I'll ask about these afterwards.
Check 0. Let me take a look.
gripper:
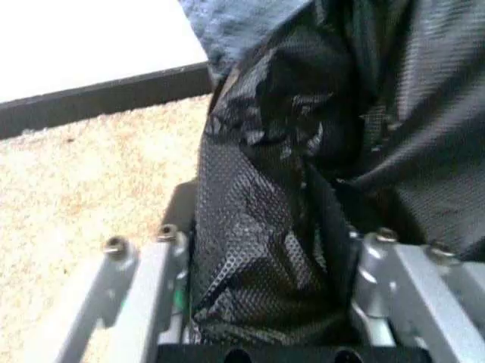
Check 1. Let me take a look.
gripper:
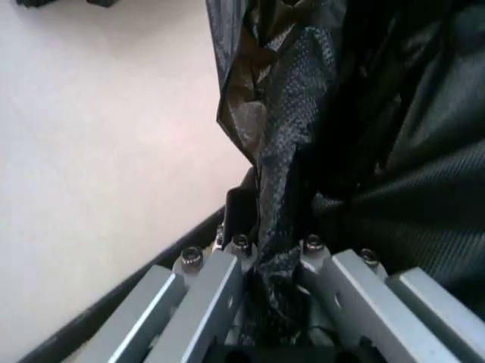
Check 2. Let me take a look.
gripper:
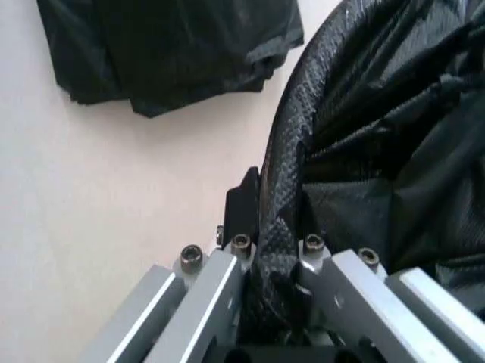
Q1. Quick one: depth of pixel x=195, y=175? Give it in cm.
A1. around 43.9 centimeters

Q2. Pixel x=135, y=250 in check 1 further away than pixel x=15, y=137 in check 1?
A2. yes

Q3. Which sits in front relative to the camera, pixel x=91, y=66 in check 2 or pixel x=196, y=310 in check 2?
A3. pixel x=196, y=310 in check 2

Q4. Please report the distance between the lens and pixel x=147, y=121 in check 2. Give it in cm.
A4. around 36.7 centimeters

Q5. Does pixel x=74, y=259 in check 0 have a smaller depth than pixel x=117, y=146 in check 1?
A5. yes

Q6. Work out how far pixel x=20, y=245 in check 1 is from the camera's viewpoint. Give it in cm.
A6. around 36.2 centimeters

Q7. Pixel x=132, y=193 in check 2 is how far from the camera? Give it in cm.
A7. around 38.2 centimeters

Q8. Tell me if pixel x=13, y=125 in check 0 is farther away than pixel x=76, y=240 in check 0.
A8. yes

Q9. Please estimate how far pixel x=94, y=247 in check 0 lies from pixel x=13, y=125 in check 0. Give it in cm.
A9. around 22.3 centimeters

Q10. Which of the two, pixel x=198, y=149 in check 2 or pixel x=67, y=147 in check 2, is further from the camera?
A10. pixel x=198, y=149 in check 2

